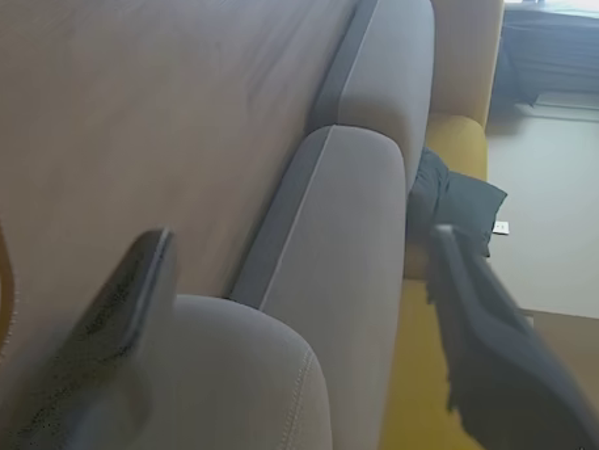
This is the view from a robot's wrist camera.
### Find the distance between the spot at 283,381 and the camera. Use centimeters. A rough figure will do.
72 centimeters

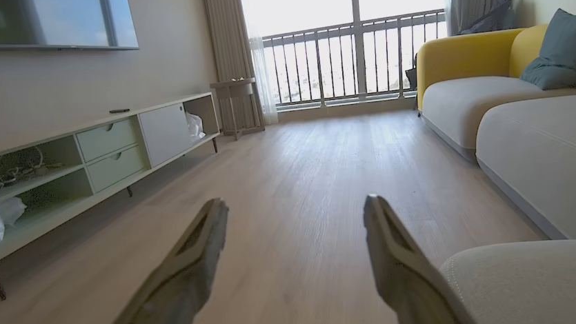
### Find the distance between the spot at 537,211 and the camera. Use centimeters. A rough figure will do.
100 centimeters

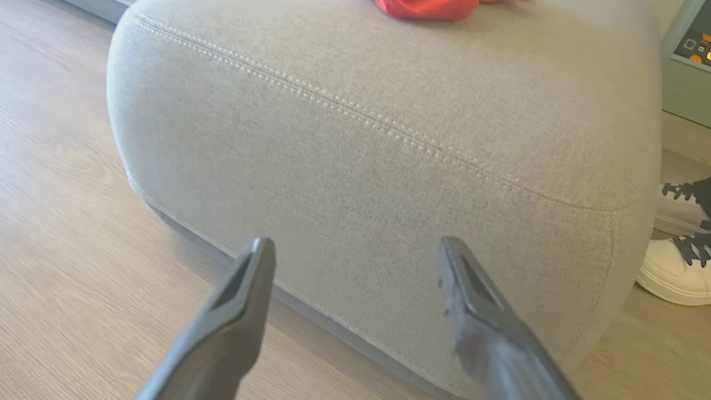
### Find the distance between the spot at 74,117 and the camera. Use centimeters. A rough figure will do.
82 centimeters

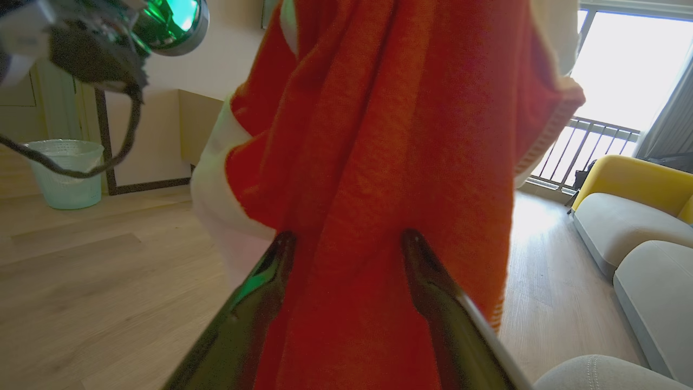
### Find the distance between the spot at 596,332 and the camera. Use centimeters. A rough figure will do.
95 centimeters

